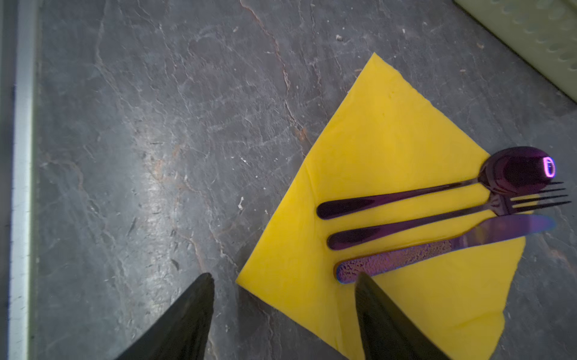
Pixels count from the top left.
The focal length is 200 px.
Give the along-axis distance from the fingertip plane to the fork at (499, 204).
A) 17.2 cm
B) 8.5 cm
B
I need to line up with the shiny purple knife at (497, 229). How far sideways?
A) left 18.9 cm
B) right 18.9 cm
B
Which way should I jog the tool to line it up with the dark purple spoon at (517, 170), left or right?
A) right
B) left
A
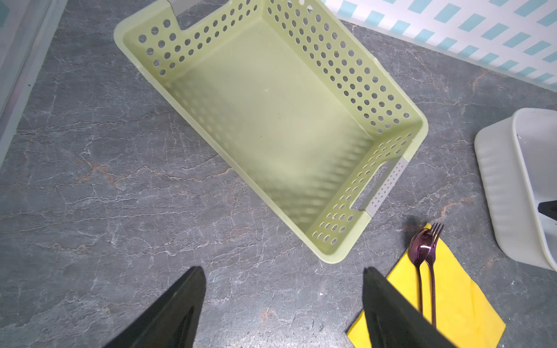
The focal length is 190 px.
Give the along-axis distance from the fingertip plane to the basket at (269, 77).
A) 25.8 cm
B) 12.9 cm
A
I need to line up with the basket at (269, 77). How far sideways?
Left 1.5 cm.
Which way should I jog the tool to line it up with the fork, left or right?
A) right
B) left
A
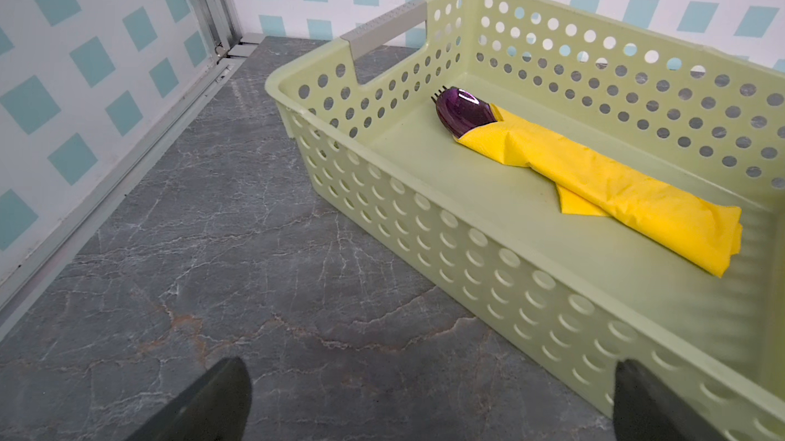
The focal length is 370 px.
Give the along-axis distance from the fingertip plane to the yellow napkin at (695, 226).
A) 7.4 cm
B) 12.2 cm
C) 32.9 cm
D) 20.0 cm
B
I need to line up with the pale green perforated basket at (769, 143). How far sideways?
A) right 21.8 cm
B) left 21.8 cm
A
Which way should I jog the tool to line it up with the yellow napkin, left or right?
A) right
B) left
A
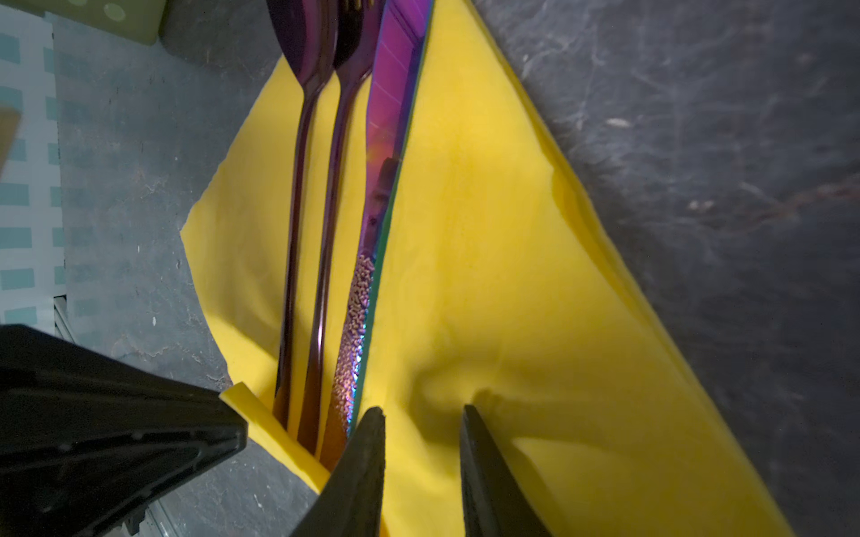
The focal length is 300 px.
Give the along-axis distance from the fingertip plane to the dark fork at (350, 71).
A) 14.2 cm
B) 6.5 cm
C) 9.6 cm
B
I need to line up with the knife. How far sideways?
Left 0.5 cm.
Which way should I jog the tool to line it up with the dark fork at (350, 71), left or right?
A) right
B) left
B
